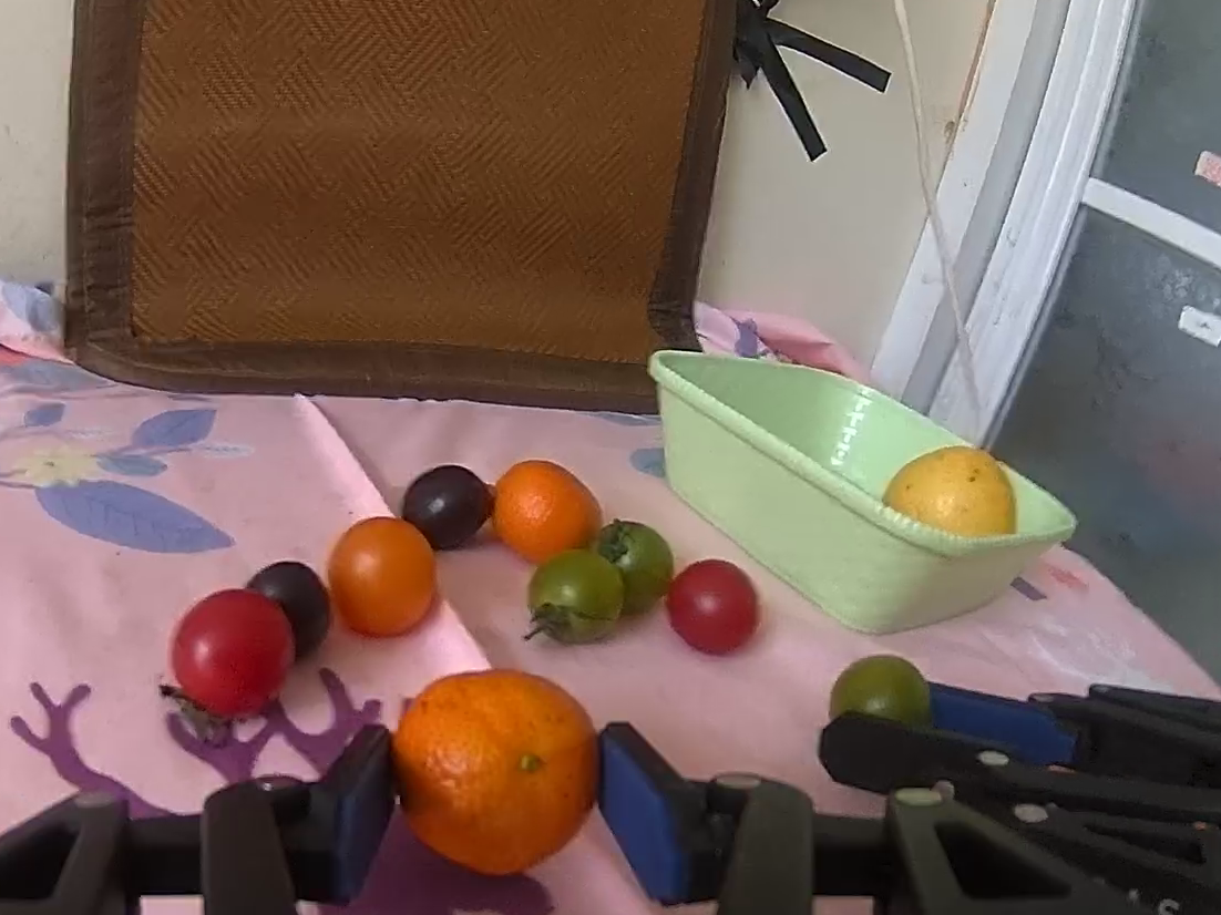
How wide should I open the fingers to get around the green tomato at (x=575, y=592), in centimeters? Use a full sentence. A grasp on the green tomato at (x=575, y=592) requires a jaw opening of about 2.8 cm.
Jaw opening for the red tomato at (x=710, y=602), in centimeters? Use a full sentence. The real-world width of the red tomato at (x=710, y=602) is close to 2.8 cm.
Give me the depth of the yellow fruit at (x=957, y=492). (in centimeters) Use a full sentence. From the lens, the yellow fruit at (x=957, y=492) is about 30.4 cm away.
